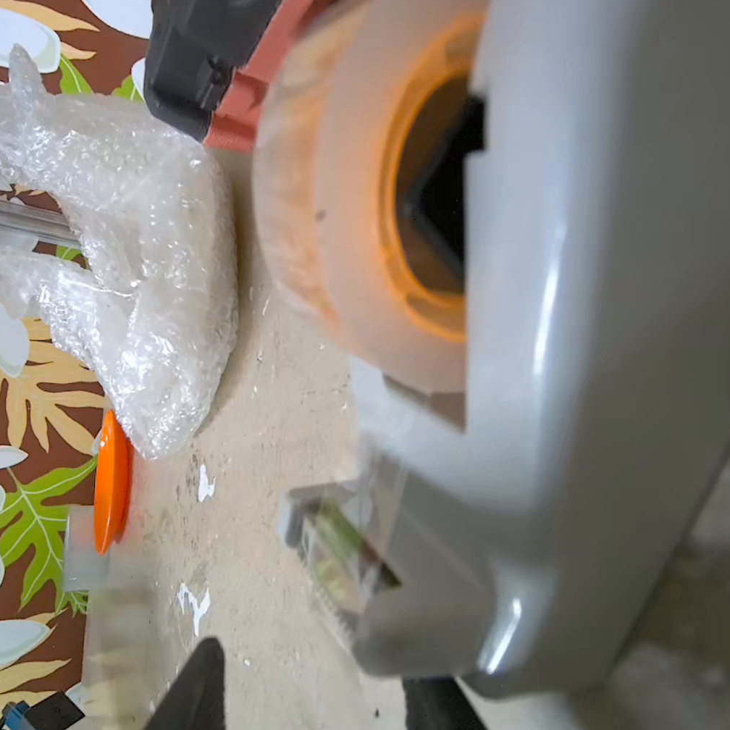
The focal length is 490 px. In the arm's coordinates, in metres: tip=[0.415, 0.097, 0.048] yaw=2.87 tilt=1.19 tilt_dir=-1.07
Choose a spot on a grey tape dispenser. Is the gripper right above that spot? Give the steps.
Grey tape dispenser: pixel (632, 330)
Going straight down, the gripper lands at: (454, 644)
Error right in the image ≈ 0.064 m
Error up in the image ≈ 0.045 m
Image right, in the arm's axes = (cos(yaw), sin(yaw)) = (cos(2.87), sin(2.87)) = (-0.963, 0.268)
Image up, in the arm's axes = (-sin(yaw), cos(yaw)) = (-0.268, -0.963)
Move = error right × image right + error up × image up = 0.064 × (-0.963, 0.268) + 0.045 × (-0.268, -0.963) = (-0.074, -0.026) m
New position = tip + move = (0.415, 0.097) + (-0.074, -0.026) = (0.341, 0.071) m
Length of the move = √((-0.074)² + (-0.026)²) = 0.078 m
Lined up (within 0.02 m)? 0.078 ≥ 0.02, so no
